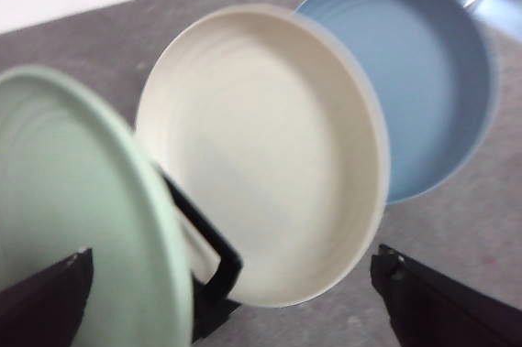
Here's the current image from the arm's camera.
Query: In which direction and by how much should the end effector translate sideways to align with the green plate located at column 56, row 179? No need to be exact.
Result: 10 cm to the left.
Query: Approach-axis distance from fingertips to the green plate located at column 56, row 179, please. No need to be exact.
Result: Approx. 10 cm.
